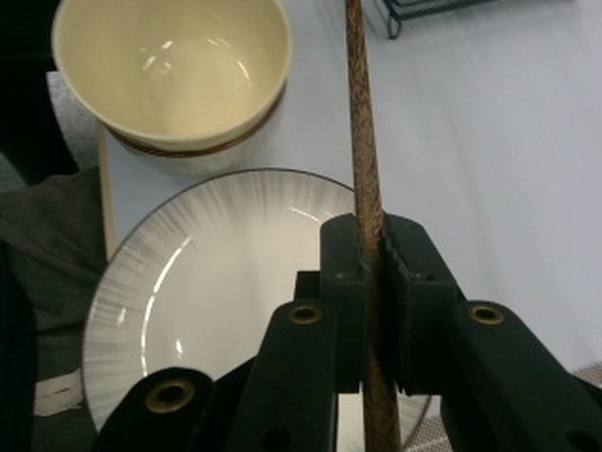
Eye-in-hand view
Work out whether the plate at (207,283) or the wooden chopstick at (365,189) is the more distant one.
plate
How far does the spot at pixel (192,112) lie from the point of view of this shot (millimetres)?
271
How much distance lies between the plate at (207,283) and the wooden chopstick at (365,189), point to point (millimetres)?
158
